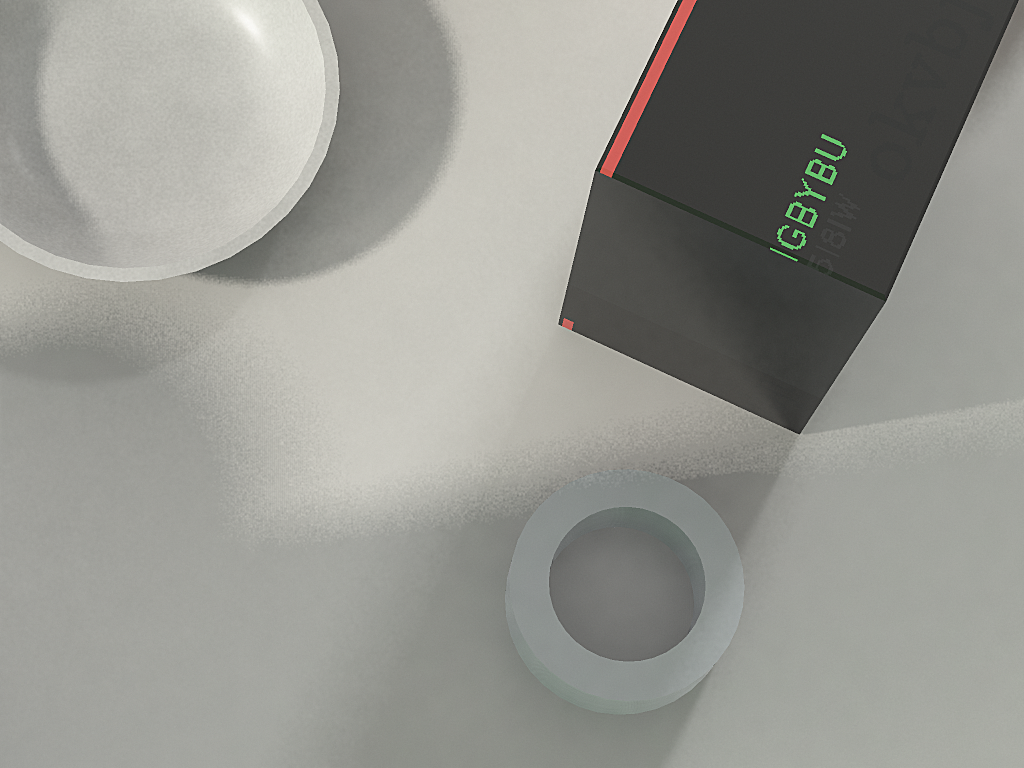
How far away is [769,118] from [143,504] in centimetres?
16.1

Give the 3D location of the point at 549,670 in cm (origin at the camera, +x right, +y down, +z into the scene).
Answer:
(0.8, 5.8, 49.7)

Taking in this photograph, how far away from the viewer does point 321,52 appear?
0.532 meters

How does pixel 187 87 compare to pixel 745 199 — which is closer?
pixel 745 199

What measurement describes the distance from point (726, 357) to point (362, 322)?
0.267 feet

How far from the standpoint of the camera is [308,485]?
52.4cm

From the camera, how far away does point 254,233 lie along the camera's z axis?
52.0 centimetres

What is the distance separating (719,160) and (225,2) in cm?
14.8

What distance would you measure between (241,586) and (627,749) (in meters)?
0.087

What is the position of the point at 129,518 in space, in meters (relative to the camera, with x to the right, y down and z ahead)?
(-0.080, 0.028, 0.520)

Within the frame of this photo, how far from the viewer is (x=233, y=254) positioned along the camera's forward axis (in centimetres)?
51.8

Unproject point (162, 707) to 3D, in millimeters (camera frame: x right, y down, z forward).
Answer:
(-72, 67, 510)

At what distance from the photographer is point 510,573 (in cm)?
50.2

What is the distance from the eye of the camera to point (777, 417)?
0.528 metres

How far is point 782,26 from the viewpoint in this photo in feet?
1.492

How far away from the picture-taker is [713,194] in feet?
1.460

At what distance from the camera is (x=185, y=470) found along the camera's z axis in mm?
524

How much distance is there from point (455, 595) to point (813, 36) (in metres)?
0.143

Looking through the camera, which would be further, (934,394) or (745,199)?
(934,394)

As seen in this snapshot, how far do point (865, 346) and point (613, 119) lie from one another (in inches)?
2.96
